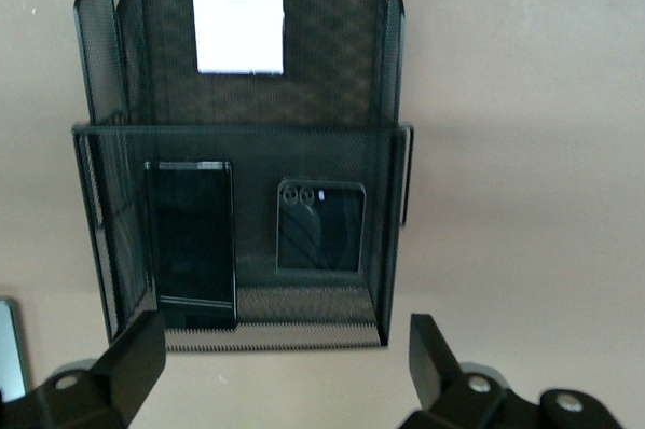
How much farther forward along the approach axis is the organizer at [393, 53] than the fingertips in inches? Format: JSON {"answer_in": 8.0}
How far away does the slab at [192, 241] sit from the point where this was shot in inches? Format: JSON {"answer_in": 14.5}
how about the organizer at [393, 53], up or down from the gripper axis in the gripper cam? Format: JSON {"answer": "up"}
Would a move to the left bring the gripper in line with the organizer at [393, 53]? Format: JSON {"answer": false}
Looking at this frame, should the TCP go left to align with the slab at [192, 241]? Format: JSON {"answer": true}
